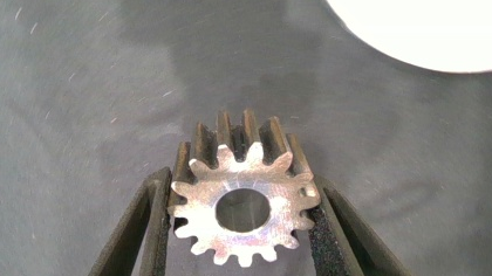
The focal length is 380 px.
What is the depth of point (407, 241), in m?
0.188
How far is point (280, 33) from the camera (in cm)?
14.0
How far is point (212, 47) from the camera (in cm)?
14.2
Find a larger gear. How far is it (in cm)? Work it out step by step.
Location: (245, 187)
Edge pixels: (174, 180), (318, 196)
Size in pixels = √((318 - 174)² + (196 - 180)²) = 145 px
Real size ≈ 3.9 cm
Distance from the camera = focal length × real size / size in pixels = 380 × 3.9 / 145 = 10.2 cm
